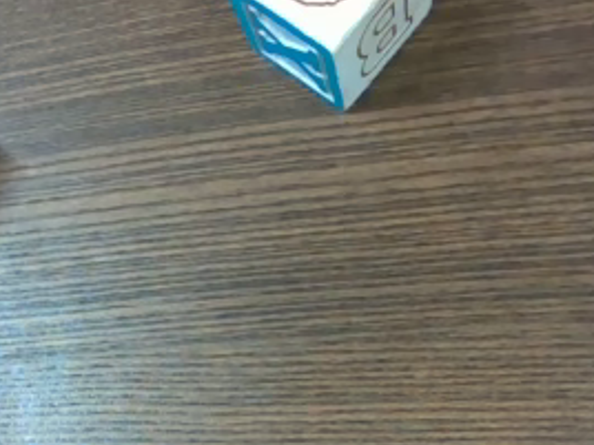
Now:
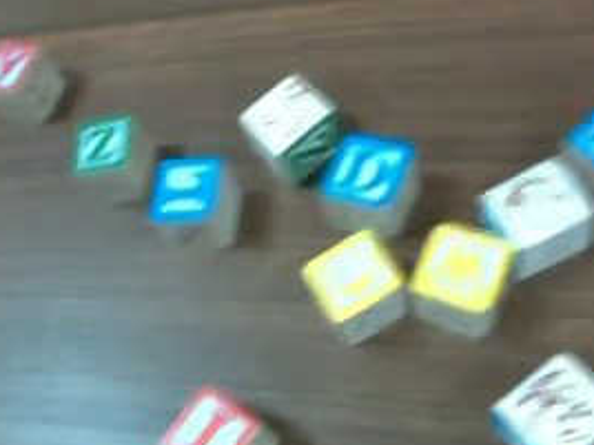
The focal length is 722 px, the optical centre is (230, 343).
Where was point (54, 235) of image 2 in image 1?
out of view
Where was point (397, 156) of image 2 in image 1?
out of view
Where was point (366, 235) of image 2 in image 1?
out of view
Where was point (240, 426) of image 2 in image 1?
out of view
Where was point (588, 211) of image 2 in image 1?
out of view
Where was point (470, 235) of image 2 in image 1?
out of view
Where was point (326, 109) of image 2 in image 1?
out of view
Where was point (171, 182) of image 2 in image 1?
out of view
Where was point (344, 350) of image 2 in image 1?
out of view
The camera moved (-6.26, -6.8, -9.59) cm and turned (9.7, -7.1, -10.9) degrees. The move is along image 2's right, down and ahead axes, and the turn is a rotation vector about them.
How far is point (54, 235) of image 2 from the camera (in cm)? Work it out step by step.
In image 1: out of view, so can't triangulate
Estimated depth ≈ 37.5 cm
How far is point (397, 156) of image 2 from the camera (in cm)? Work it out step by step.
In image 1: out of view, so can't triangulate
Estimated depth ≈ 29.0 cm
